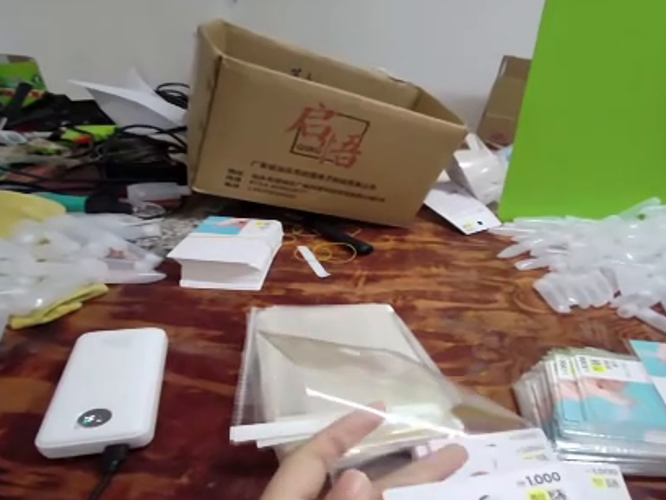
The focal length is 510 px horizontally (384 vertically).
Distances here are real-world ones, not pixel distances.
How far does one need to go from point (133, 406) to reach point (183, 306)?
192 mm

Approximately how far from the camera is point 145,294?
1.893ft

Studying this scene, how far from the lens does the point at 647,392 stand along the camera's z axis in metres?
0.357

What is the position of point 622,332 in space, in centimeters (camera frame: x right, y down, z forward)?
(31.3, 11.6, 50.5)

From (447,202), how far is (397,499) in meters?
0.670

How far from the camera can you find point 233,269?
59.5cm

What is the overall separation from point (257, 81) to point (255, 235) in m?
0.216

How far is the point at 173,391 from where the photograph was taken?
16.95 inches

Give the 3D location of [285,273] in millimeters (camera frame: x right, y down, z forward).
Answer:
(-55, 39, 631)

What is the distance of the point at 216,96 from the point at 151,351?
1.179 feet

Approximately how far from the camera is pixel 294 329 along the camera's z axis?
0.435 m

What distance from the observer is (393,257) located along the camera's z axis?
66.4 cm

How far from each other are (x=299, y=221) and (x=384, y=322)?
13.29 inches

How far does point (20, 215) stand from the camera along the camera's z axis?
62.0cm

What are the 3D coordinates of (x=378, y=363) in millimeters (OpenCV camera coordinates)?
(27, 89, 292)

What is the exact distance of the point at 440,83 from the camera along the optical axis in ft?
6.213

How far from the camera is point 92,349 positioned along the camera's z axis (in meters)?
0.441

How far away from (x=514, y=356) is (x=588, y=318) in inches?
5.13
